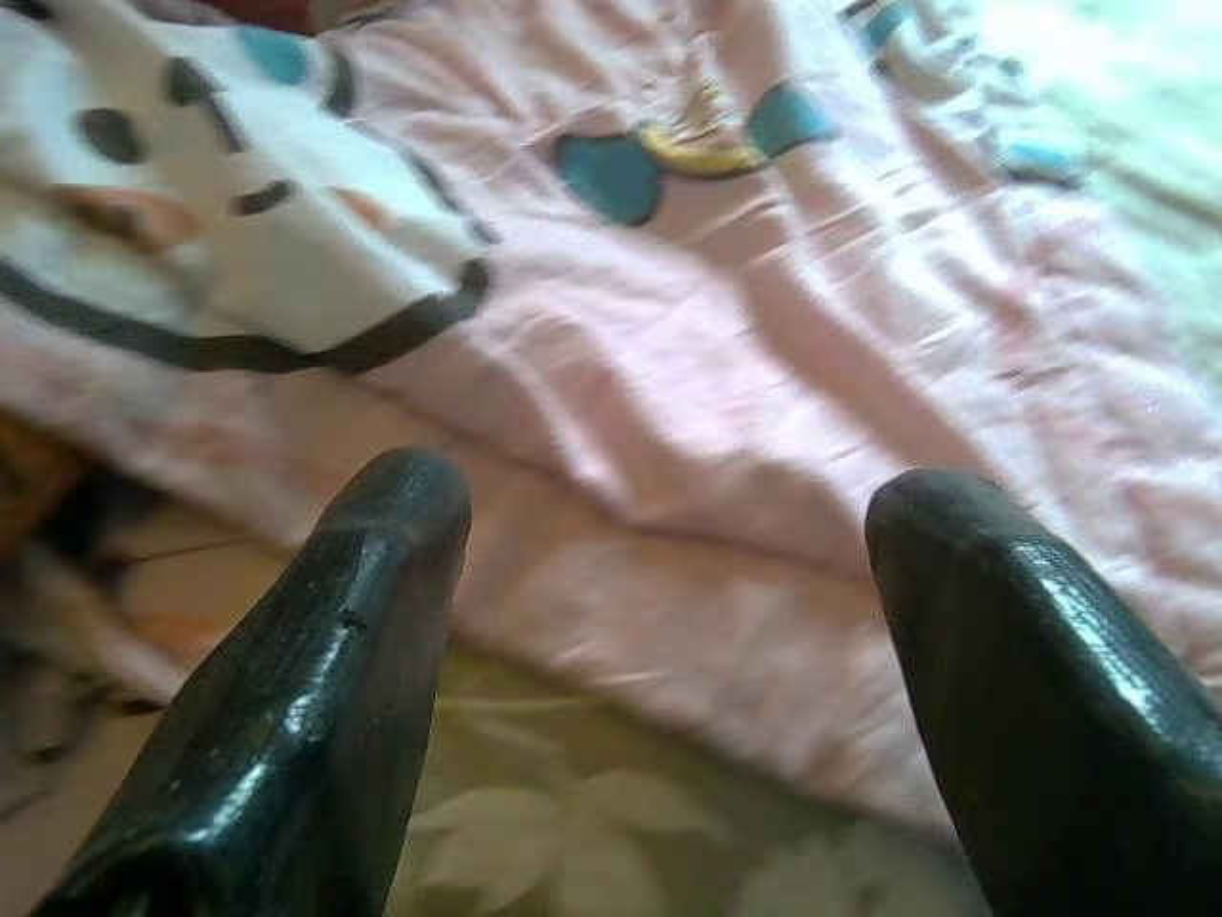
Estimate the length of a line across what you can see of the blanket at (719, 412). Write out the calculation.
Physical size ≈ 34.3 cm
Opposite edges: (21, 412), (1209, 412)
Apparent size = 1209 − 21 = 1188 px
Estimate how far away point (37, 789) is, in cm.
20.3
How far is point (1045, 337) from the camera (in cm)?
27.1
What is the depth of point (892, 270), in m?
0.293
